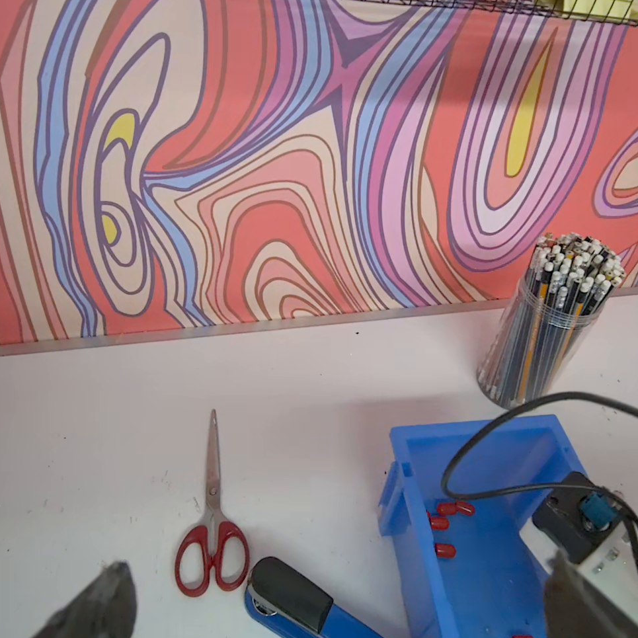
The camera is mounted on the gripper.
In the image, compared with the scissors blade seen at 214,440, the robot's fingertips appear lower.
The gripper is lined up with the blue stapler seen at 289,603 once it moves 3.3cm to the left and 22.5cm down.
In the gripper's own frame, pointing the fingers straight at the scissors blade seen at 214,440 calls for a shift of 12.7cm to the left and 21.9cm down.
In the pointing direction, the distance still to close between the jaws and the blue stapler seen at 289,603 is 14.7cm.
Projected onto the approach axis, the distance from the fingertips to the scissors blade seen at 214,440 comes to 31.4cm.
